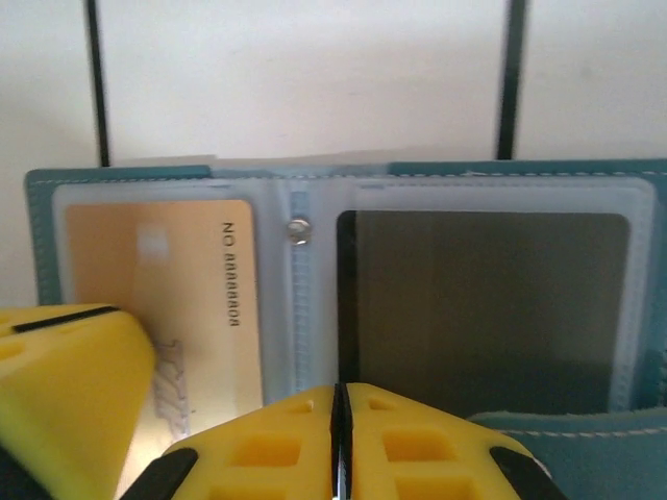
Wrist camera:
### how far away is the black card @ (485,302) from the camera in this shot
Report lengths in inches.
3.4 inches

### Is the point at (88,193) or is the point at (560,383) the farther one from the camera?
the point at (88,193)

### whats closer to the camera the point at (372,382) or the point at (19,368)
the point at (19,368)

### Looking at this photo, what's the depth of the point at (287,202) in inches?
3.9 inches

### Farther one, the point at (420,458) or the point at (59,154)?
the point at (59,154)

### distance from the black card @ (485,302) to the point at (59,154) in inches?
4.6 inches

